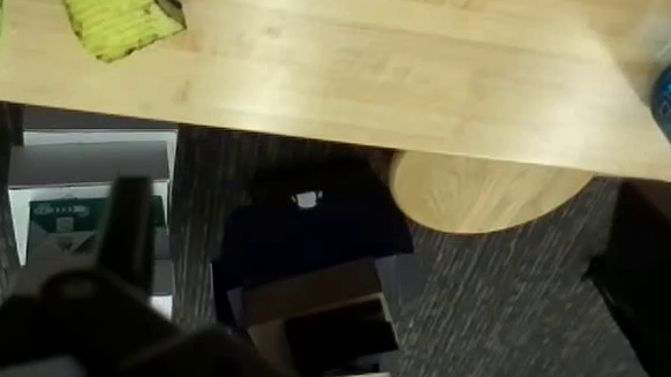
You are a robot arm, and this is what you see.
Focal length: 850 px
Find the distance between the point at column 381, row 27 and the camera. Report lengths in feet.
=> about 2 feet
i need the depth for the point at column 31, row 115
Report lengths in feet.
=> about 6 feet
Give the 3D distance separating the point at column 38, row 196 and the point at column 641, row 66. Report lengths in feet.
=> about 5 feet
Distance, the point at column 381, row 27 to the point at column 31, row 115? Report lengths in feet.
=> about 5 feet
